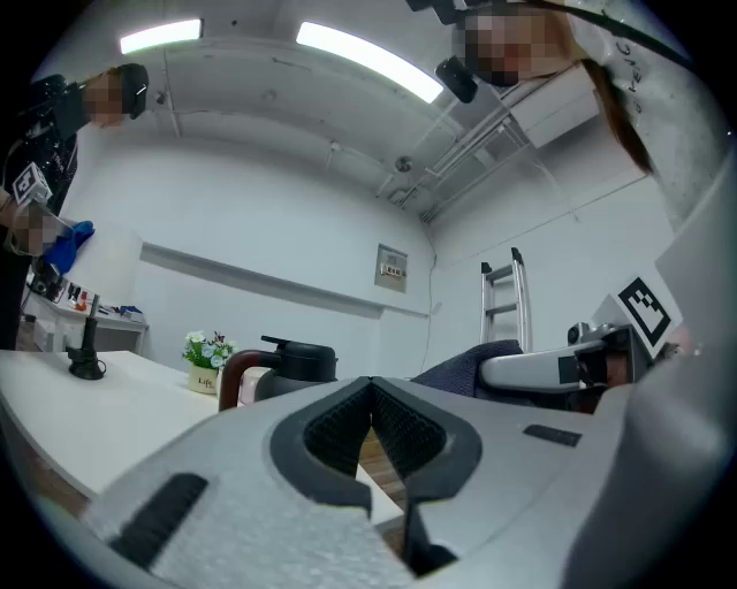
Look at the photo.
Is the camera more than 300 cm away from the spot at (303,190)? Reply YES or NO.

NO

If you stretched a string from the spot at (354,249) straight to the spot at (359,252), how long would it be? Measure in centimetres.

around 8.2 cm

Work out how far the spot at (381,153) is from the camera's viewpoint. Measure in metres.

around 1.923 m

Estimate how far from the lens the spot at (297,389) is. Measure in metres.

around 0.199 m

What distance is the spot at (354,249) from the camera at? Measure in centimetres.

around 205.5 cm

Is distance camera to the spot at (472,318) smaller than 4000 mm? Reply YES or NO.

YES

